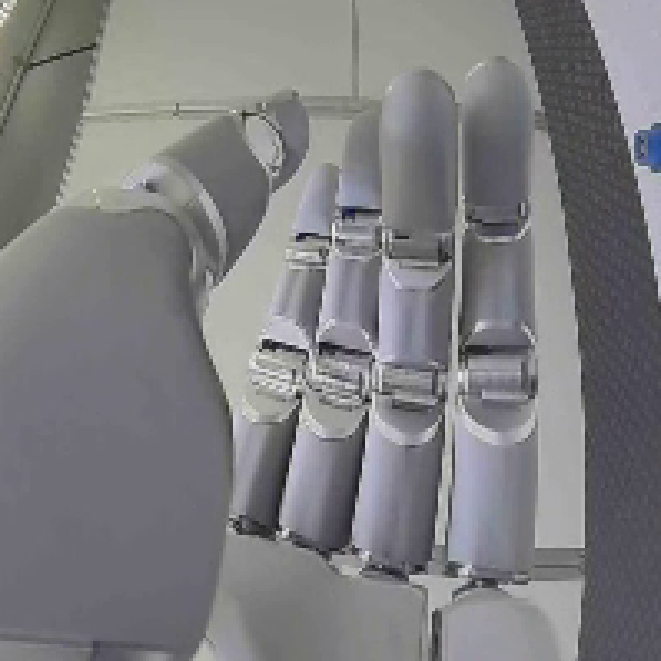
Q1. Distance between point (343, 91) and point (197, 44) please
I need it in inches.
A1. 18 inches

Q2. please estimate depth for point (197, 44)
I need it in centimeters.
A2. 118 centimeters

